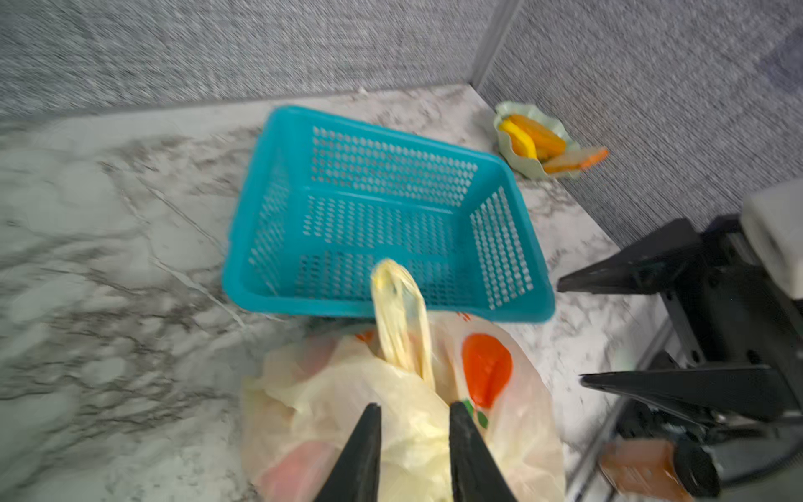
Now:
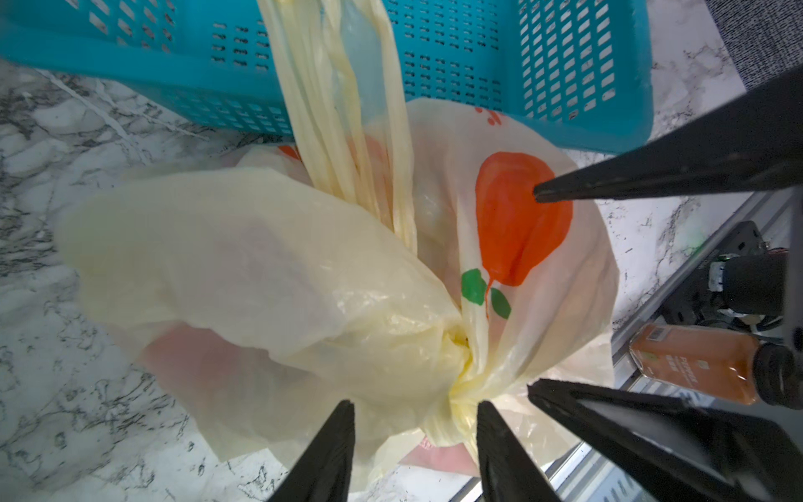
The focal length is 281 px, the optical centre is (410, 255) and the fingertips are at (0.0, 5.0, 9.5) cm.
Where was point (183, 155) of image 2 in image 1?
[276, 334]
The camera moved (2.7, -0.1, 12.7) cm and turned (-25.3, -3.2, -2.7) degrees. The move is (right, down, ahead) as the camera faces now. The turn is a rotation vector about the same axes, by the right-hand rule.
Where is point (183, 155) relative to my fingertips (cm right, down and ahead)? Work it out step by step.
In image 1: (276, 334)
Lens distortion: small
Without the rotation = (276, 334) rotated by (25.3, 3.2, 2.7) degrees = (297, 201)
Disparity in x = 297 - 183 = 114 px
Pixels from centre = 297 - 410 = -113 px
Depth = (focal length × move right - pixels from centre × move ahead) / disparity = (281 × 2.7 - (-113) × 12.7) / 114 = (758.7 - (-1435.1)) / 114 = 2193.8 / 114 = 19.2 cm
Right of the camera ≈ -15.5 cm
Down from the camera ≈ -6.5 cm
Offset = (right, down, depth) - fingertips = (-15.5, -6.5, 19.2) - (0.0, 5.0, 9.5) = (-15.5, -11.5, 9.7) cm
Between the fingers? no
